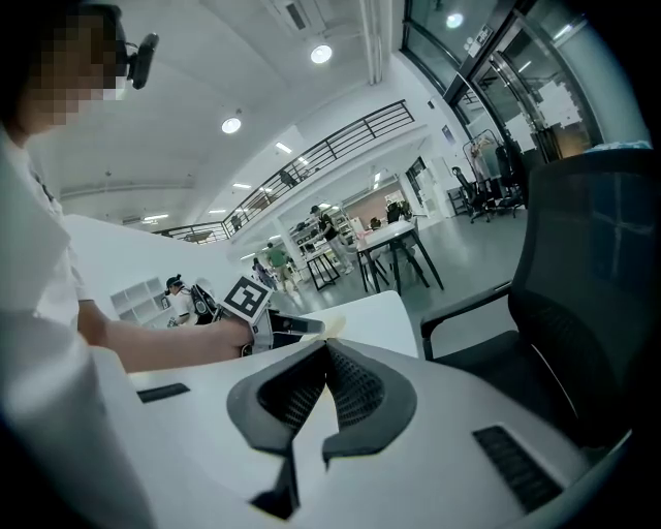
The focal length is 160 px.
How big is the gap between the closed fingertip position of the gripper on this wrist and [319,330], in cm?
20.3

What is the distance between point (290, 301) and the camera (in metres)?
3.816

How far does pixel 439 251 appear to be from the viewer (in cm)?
227.7

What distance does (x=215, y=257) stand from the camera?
3.636m

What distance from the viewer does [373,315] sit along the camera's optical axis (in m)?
0.464

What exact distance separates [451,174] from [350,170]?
9.228 ft

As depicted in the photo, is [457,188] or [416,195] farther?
[416,195]

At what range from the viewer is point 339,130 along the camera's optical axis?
381.6 centimetres

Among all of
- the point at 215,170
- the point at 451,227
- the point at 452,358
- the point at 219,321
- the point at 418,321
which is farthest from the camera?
the point at 215,170

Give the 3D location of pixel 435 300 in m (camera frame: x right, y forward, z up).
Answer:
(1.077, 1.359, -0.392)

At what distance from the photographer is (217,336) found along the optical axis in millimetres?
202

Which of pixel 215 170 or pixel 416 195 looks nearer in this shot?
pixel 215 170

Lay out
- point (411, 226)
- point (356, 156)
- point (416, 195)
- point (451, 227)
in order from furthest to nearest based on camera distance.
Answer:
point (416, 195) > point (356, 156) > point (451, 227) > point (411, 226)

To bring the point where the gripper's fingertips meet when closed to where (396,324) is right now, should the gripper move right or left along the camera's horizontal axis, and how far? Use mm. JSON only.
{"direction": "right", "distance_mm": 186}

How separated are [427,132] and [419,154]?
1315 millimetres

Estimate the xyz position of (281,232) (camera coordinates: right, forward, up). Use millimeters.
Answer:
(-1545, 5097, 940)

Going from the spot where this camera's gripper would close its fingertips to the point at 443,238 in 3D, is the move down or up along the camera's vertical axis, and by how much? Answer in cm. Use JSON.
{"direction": "up", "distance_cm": 50.4}

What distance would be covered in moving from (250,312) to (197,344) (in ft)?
0.341

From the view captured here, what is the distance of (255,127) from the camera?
3922 mm

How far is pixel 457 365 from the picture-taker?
396 mm

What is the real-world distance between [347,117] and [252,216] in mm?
4826

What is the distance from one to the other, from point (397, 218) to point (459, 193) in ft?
6.614

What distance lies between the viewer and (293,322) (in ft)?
0.869

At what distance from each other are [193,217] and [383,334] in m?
10.371

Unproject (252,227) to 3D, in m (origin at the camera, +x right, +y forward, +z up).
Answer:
(-2.762, 5.392, 1.222)

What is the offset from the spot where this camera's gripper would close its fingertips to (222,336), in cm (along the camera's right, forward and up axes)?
(-15.7, 9.8, -6.5)

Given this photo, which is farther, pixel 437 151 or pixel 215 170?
pixel 215 170
